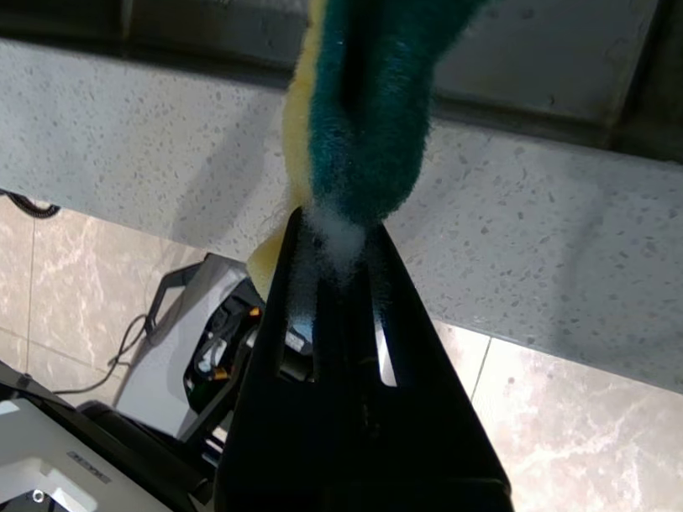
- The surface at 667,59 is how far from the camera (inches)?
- 14.8 inches.
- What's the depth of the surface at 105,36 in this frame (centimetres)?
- 50.6 centimetres.
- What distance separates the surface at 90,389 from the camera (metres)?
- 1.495 metres.
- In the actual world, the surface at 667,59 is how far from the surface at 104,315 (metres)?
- 1.393 metres.
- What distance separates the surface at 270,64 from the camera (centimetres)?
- 49.8 centimetres.
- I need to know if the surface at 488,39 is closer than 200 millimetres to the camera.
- No.
